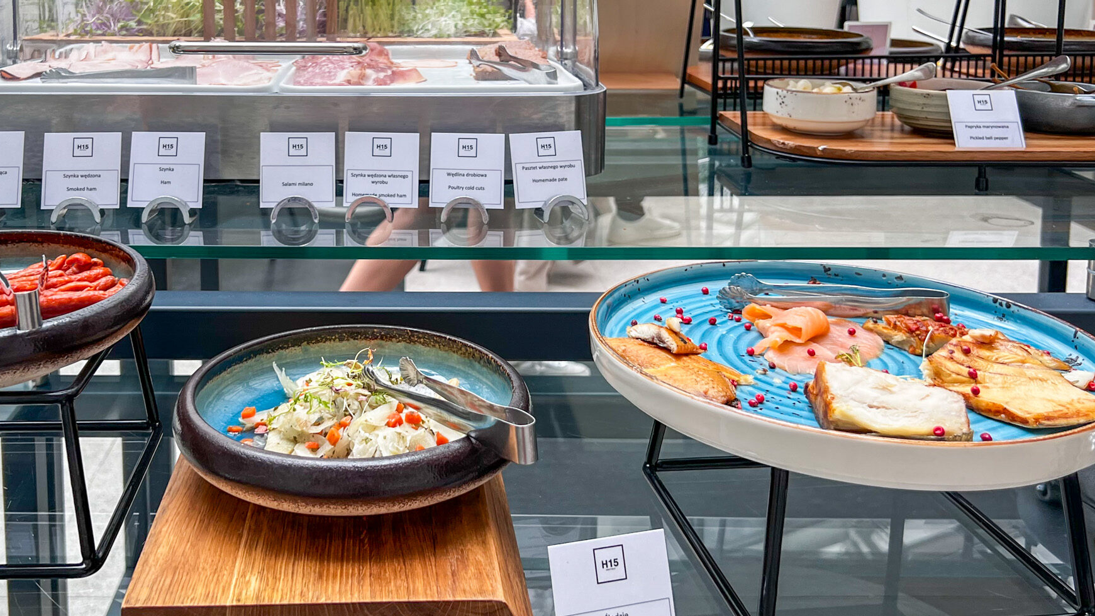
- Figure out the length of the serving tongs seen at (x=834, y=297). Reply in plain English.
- It measures roughly 191 mm.
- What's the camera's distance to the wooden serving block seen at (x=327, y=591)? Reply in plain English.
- Roughly 875 mm.
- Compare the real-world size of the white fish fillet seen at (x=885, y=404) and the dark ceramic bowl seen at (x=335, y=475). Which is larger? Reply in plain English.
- The dark ceramic bowl is bigger in reality.
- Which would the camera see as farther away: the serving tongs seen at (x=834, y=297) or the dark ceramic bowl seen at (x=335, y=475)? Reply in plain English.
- That's the serving tongs.
